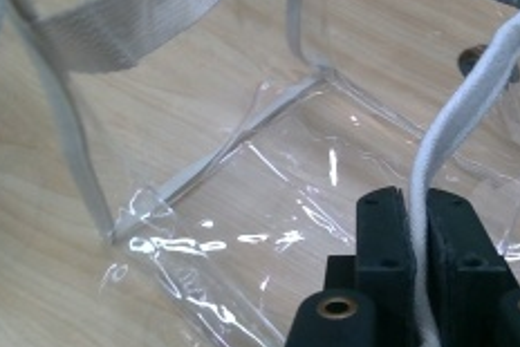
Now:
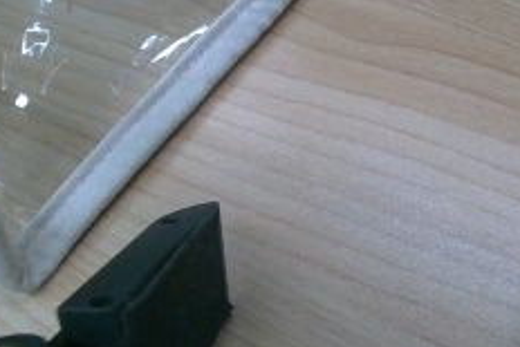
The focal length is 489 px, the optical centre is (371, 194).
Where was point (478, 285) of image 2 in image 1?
out of view
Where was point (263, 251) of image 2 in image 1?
out of view
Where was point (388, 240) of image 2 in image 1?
out of view
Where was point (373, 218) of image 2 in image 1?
out of view
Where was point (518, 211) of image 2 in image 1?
out of view
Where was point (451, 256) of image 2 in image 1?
out of view
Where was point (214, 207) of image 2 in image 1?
on the gripper
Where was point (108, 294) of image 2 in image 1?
on the gripper
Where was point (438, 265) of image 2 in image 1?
out of view
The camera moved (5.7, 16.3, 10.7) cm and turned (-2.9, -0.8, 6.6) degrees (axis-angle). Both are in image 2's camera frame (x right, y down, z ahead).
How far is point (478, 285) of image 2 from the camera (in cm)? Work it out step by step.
Same point in image 1: out of view, so can't triangulate
Depth: about 11.1 cm
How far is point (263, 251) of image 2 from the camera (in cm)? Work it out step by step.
Same point in image 1: out of view, so can't triangulate
Depth: about 11.5 cm
